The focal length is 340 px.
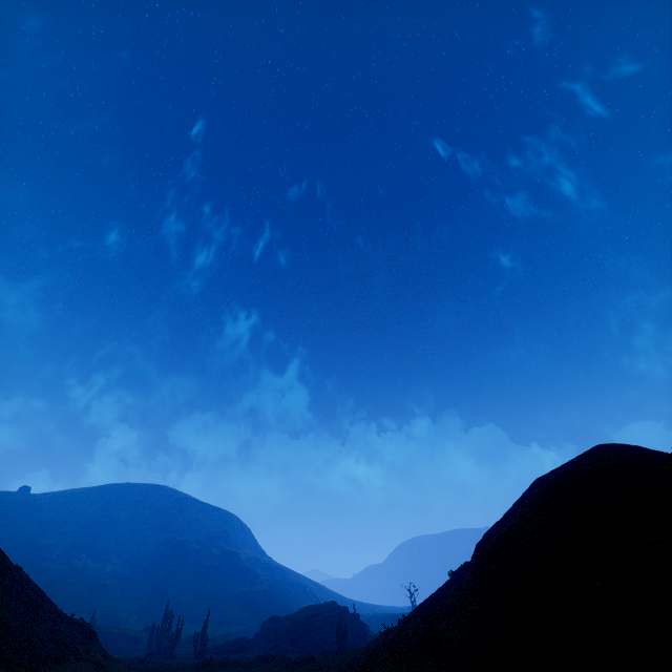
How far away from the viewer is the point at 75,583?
70.3m

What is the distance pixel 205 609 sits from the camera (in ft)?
228

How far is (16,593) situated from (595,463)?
23585mm

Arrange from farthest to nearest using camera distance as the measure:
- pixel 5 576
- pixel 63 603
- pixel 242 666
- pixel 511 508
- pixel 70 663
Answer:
1. pixel 63 603
2. pixel 242 666
3. pixel 5 576
4. pixel 70 663
5. pixel 511 508

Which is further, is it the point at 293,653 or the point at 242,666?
the point at 293,653

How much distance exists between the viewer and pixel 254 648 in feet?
137

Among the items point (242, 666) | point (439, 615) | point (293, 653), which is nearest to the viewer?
point (439, 615)

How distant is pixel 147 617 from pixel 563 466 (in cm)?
8929

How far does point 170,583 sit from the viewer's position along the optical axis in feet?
245

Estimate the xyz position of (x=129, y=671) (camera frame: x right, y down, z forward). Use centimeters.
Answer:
(-1086, 1766, 1769)

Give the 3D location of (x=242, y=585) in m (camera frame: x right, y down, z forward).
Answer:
(-22.27, 59.10, 79.62)

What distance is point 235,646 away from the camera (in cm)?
4062

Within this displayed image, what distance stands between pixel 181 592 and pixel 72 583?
21879 mm

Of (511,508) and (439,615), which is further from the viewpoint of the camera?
(439,615)

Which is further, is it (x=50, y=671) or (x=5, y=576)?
(x=5, y=576)

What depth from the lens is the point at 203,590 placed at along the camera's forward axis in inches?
2928

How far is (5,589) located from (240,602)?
73040 millimetres

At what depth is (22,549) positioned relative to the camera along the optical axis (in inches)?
3083

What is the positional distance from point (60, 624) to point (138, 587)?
73.8 metres

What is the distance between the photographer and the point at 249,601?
7244 centimetres

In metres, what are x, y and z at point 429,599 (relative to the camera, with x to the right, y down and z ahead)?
(3.03, 8.47, 10.82)

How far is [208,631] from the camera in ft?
204

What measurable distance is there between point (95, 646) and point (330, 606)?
35672mm
